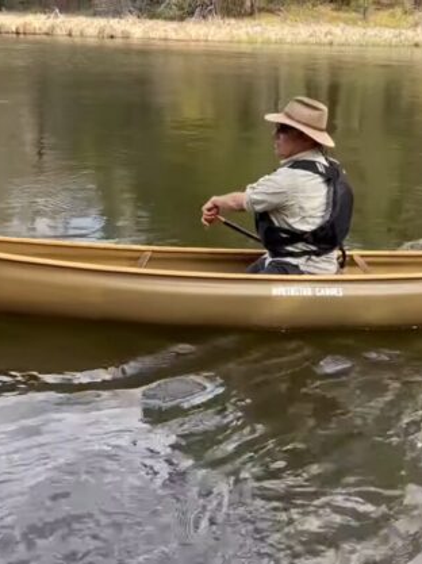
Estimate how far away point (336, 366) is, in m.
5.344
